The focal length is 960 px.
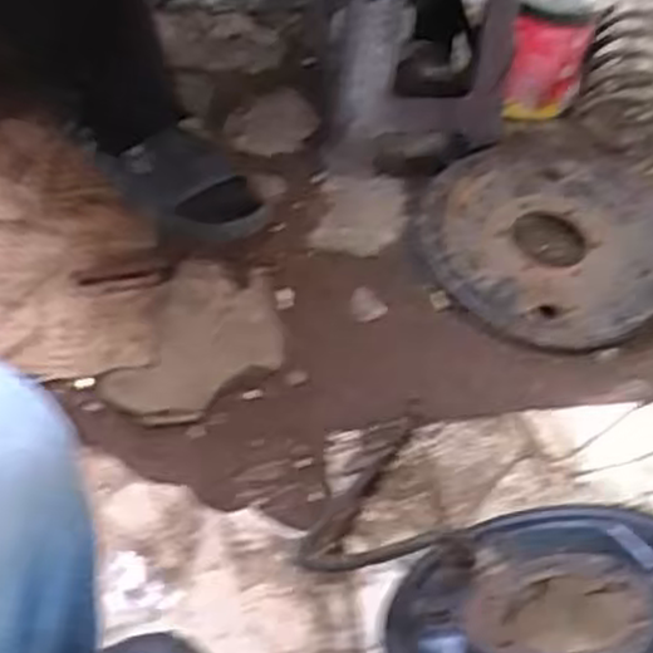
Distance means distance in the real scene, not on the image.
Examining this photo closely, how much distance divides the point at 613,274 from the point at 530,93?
0.317 m

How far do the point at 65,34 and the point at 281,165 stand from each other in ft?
1.152

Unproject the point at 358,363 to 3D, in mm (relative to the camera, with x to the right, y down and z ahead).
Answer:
(34, 39, 1004)

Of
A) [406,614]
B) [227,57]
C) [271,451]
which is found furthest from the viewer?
[227,57]

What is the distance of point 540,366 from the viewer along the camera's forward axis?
1011 millimetres

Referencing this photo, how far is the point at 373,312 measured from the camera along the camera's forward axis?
3.485ft

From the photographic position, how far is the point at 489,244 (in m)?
1.109

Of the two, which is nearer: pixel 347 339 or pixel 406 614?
pixel 406 614

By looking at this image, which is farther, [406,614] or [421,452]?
[421,452]

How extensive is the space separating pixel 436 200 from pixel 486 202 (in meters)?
0.060

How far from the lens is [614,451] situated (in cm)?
93.9

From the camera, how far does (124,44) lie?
2.948 ft

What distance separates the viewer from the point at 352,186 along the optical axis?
3.912 ft

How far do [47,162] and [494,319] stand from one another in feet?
1.770

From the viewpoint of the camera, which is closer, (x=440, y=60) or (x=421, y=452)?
(x=421, y=452)

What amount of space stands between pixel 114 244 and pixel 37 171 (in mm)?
137

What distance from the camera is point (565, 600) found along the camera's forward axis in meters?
0.835

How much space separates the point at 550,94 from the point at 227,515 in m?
0.738

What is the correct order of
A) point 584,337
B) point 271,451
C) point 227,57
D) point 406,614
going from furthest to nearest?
point 227,57
point 584,337
point 271,451
point 406,614

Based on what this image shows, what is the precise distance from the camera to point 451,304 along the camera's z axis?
105.8cm

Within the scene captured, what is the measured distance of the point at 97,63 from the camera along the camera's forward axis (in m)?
0.977

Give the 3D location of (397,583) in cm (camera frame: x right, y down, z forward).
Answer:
(6.0, 21.6, 81.1)

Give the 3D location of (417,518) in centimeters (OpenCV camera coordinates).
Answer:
(8.3, 17.3, 87.0)
